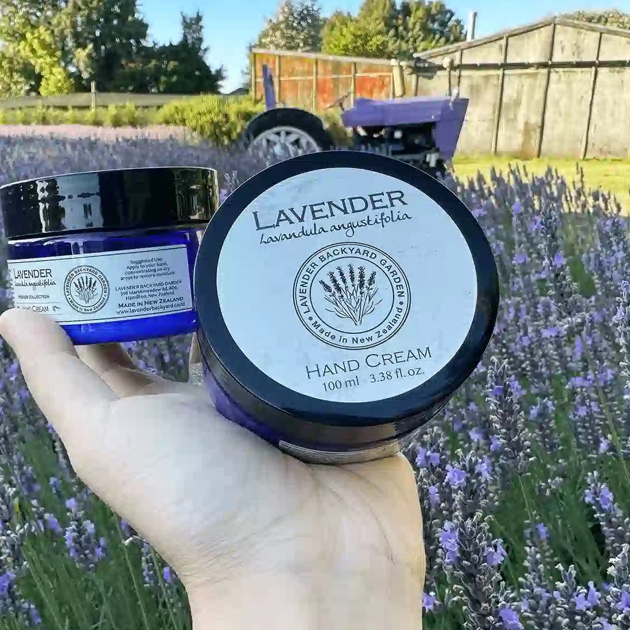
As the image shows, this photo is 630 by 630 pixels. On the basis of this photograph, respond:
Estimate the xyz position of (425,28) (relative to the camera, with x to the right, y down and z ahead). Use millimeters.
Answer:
(6750, -17421, 47156)

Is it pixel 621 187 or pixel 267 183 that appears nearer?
pixel 267 183

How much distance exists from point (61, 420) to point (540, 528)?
39.6 inches

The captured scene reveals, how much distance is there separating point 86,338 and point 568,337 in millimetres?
1620

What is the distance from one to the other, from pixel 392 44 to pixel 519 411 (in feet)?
145

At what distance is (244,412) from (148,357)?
1.16 metres

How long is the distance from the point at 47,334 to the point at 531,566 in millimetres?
839

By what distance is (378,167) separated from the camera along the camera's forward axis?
104 centimetres

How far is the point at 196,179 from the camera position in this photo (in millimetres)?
1284

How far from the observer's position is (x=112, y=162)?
579 cm

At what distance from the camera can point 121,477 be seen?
932 millimetres

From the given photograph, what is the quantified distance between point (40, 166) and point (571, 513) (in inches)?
196

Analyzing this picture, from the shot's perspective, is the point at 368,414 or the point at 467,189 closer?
the point at 368,414

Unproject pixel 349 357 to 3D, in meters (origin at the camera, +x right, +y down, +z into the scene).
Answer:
(0.04, 0.05, 0.94)

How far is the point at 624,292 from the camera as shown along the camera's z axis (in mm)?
1580

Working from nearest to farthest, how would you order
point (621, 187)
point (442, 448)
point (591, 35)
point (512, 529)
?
point (442, 448)
point (512, 529)
point (621, 187)
point (591, 35)

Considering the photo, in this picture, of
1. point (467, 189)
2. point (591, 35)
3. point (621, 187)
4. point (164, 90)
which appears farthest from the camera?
point (164, 90)

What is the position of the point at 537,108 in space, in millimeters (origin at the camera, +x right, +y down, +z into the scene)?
(4250, -3934, 14664)

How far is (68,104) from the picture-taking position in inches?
813

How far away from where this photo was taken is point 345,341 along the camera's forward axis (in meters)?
0.95

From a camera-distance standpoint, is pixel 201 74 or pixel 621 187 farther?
pixel 201 74

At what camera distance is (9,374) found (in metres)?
2.11

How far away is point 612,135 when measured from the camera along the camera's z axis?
1437cm
